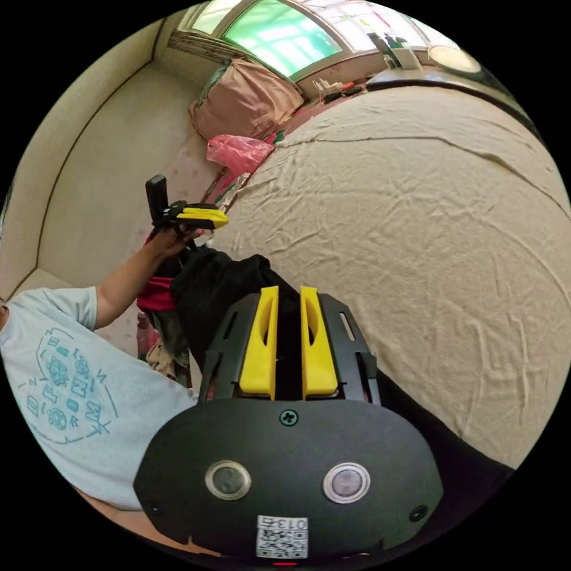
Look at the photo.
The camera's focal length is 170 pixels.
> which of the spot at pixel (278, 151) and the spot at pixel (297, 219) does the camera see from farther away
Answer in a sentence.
My answer is the spot at pixel (278, 151).
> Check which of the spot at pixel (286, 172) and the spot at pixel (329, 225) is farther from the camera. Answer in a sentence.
That's the spot at pixel (286, 172).
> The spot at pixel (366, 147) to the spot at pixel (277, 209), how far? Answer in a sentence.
It comes to 32.3 cm.
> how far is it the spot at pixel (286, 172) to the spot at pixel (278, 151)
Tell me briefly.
Around 28.0 cm, point to point.
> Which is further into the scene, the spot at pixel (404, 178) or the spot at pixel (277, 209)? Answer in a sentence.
The spot at pixel (277, 209) is further away.
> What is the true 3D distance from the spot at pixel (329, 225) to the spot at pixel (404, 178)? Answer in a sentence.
They're about 19.8 cm apart.
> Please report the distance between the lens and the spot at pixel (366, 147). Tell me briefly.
32.7 cm or so.
